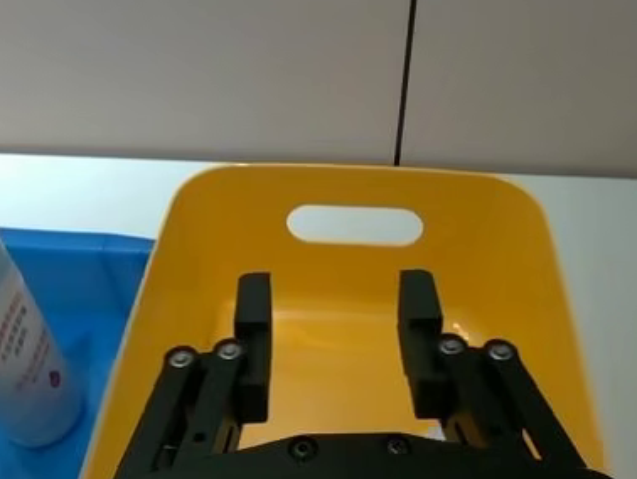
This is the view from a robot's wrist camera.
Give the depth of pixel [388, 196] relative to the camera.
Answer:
37.1 cm.
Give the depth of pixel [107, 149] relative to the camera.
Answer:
54.6 cm.
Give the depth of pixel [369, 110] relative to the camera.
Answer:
49.6 cm.
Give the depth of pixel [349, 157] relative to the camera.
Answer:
54.1 cm.
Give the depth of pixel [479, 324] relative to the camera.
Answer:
42.5 cm.
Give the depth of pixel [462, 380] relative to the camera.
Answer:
14.7 cm.
